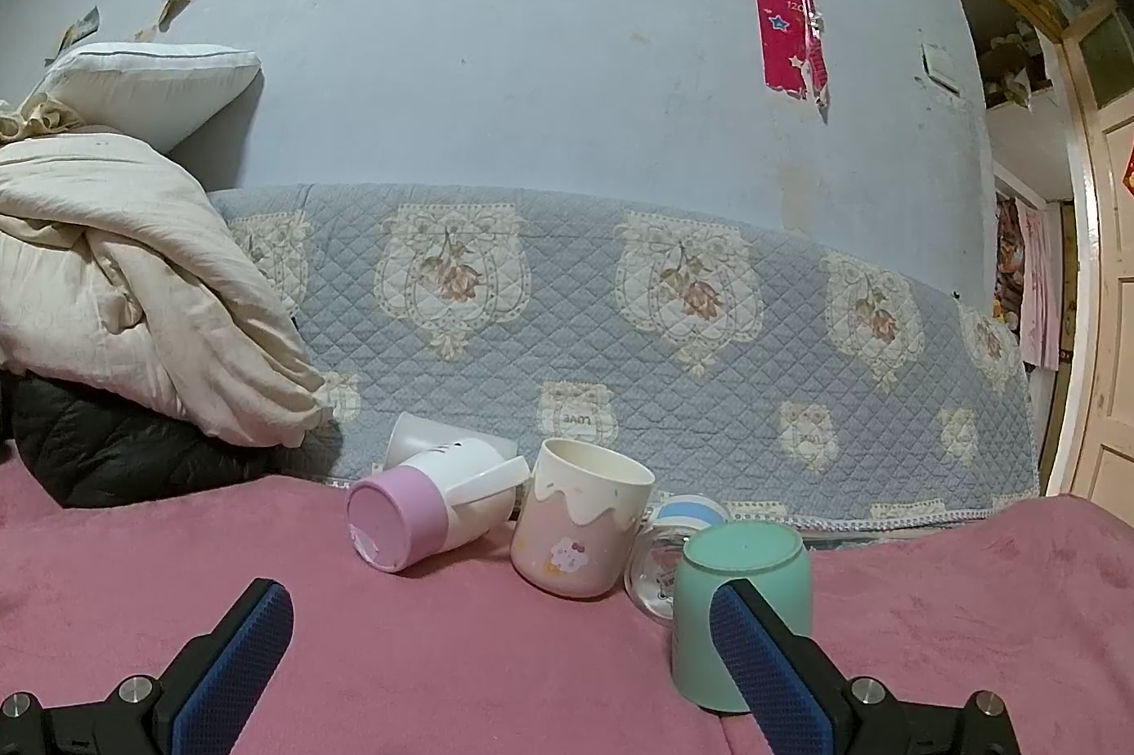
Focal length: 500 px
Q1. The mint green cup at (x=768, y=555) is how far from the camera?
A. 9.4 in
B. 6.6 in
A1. A

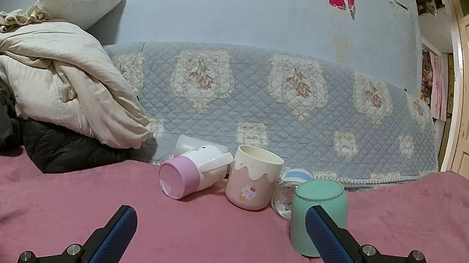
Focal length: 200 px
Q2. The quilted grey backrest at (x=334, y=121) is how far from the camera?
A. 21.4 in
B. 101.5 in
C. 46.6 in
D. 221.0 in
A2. A

